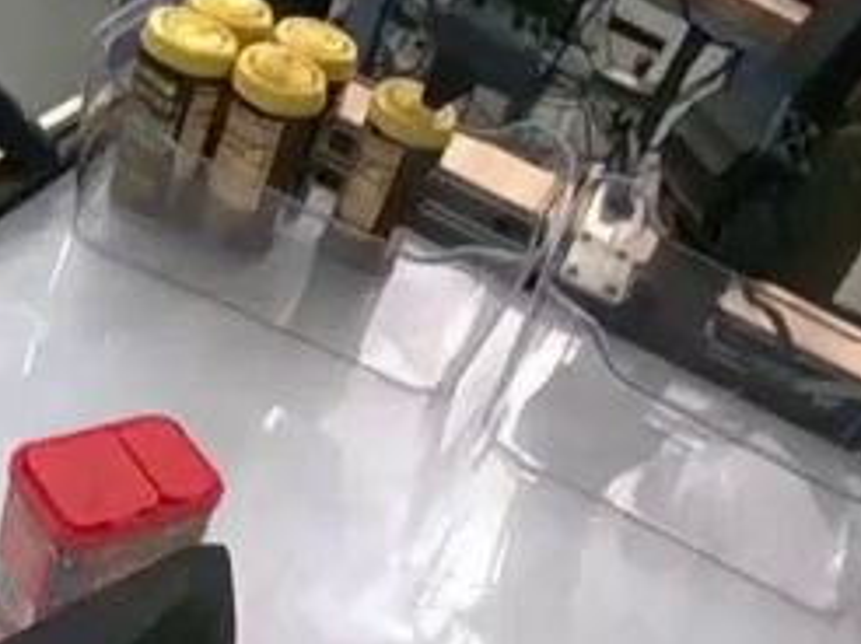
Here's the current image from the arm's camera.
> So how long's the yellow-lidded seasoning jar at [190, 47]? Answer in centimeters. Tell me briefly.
Estimated 11.1cm.
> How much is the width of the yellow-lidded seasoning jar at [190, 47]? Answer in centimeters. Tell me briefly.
I'd put it at 4.7cm.
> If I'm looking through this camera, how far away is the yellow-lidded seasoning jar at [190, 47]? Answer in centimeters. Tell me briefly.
58.3cm or so.
